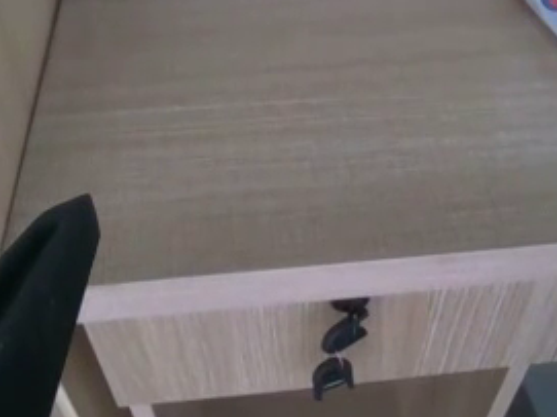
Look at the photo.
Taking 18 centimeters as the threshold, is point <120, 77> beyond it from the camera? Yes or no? yes
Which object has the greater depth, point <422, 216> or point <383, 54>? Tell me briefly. It would be point <383, 54>.
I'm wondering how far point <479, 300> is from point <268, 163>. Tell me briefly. Roughly 14.9 centimeters in a straight line.
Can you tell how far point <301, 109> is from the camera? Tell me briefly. Somewhere near 41.4 centimeters.
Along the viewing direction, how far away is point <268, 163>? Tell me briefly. The camera is 38.1 centimeters from point <268, 163>.
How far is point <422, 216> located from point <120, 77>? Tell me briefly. Estimated: 21.5 centimeters.
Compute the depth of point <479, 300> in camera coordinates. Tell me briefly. 39.9 centimeters, roughly.
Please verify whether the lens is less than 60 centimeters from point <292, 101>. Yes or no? yes
